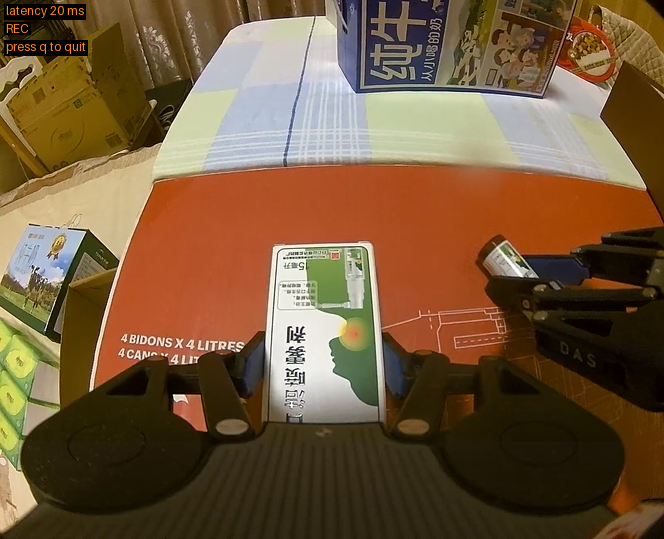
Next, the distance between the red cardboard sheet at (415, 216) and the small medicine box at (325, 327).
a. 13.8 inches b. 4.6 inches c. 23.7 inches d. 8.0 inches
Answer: b. 4.6 inches
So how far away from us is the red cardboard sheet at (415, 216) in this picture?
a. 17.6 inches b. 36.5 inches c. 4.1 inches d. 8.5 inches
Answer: d. 8.5 inches
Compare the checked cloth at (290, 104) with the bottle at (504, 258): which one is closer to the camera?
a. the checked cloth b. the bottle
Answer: b. the bottle
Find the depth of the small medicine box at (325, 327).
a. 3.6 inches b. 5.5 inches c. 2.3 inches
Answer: b. 5.5 inches
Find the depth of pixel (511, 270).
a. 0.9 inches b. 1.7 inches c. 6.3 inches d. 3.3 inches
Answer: c. 6.3 inches
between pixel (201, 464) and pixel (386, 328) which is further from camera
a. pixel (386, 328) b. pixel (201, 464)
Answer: a. pixel (386, 328)
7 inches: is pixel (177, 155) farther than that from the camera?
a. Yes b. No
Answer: a. Yes
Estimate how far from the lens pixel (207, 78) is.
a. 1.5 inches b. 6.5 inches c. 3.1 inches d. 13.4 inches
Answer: d. 13.4 inches
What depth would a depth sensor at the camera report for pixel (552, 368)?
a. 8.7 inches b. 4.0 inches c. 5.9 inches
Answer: c. 5.9 inches
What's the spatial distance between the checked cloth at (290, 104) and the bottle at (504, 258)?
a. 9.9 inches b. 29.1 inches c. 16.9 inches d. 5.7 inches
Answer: a. 9.9 inches
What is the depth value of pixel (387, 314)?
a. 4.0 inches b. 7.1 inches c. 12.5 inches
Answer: b. 7.1 inches
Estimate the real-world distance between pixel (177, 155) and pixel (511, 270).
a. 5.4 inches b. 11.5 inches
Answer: b. 11.5 inches
